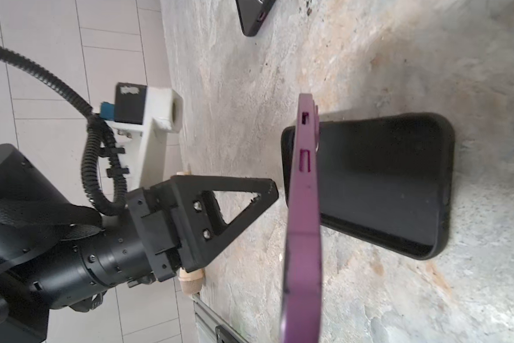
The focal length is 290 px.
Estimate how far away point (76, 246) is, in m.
0.225
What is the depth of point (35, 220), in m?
0.198
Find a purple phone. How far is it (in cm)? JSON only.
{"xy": [304, 277], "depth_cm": 6.2}
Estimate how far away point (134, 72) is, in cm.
69.2
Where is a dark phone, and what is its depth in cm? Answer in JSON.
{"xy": [386, 160], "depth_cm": 17.3}
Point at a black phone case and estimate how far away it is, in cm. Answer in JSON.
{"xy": [251, 29], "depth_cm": 29.6}
